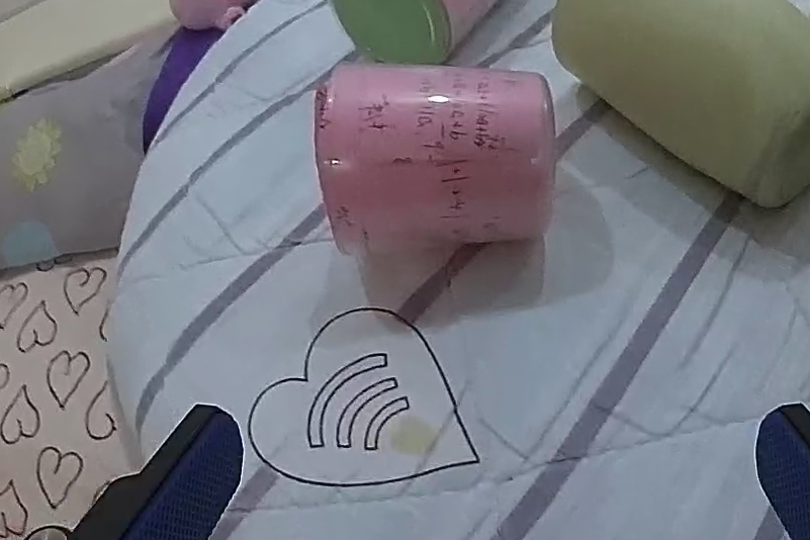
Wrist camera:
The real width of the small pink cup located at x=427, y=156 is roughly 7 cm.
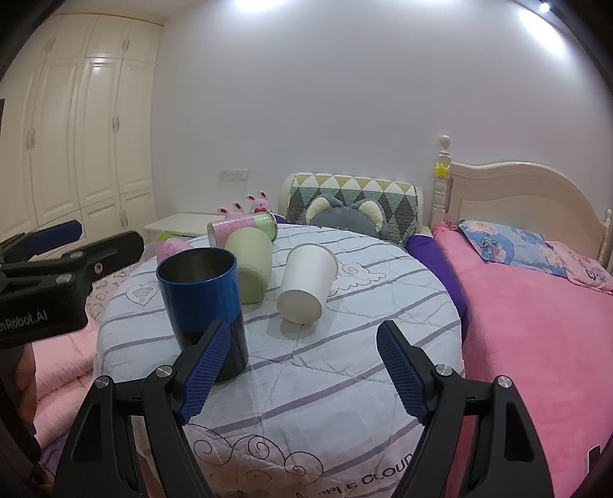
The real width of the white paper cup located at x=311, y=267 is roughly 6 cm.
